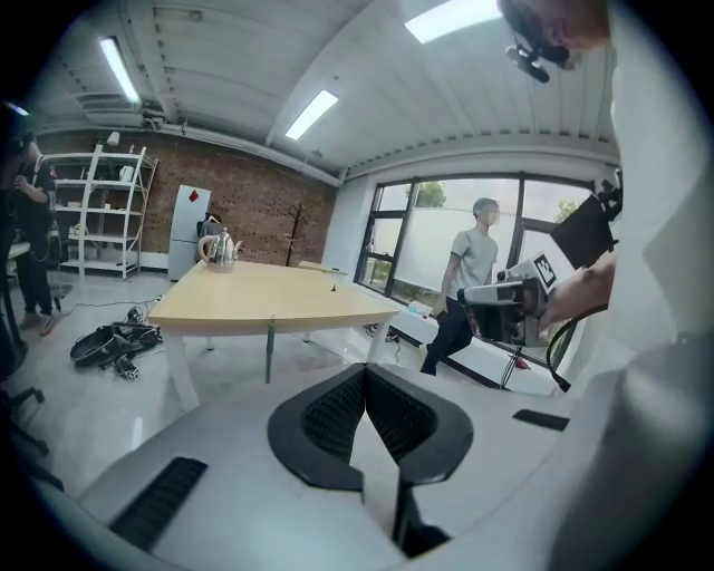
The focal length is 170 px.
what depth is point (444, 206) at
Report lengths in metres. Return JSON. Answer: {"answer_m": 2.23}
what depth is point (449, 175) at
Report lengths in metres. Return JSON. Answer: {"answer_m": 2.12}
what depth is point (291, 228) at
Report lengths in metres. Return JSON. Answer: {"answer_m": 3.37}
what depth is point (420, 195) at
Report lengths in metres. Return JSON. Answer: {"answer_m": 2.54}
what depth is point (388, 184) at
Report lengths in metres. Return JSON. Answer: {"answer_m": 3.03}
